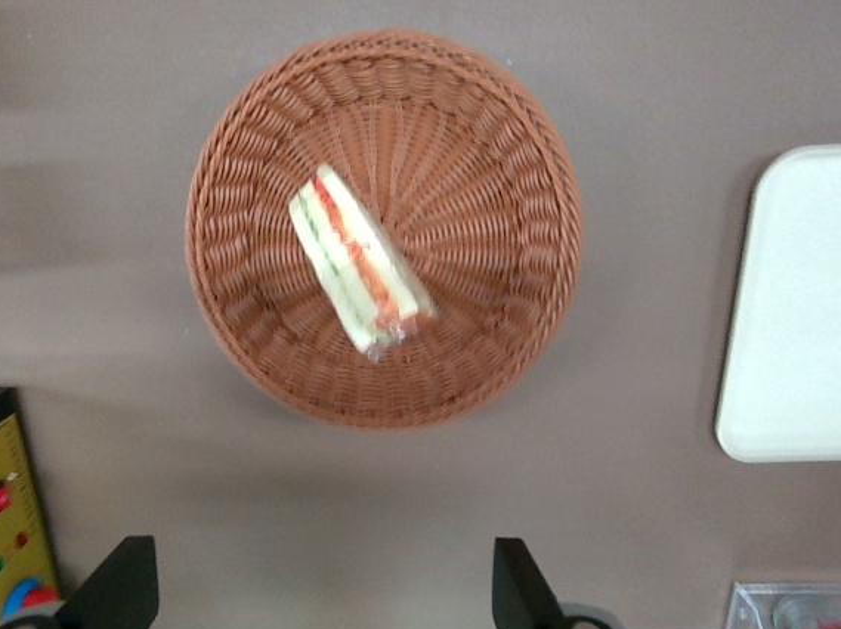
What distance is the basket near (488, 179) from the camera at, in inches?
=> Approximately 17.5 in
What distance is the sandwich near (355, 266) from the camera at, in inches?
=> Approximately 15.2 in
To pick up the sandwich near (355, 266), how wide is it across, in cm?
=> Approximately 5.7 cm
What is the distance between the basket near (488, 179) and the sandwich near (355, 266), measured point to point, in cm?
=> Approximately 13.9 cm
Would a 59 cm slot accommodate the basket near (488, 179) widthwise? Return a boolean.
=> True
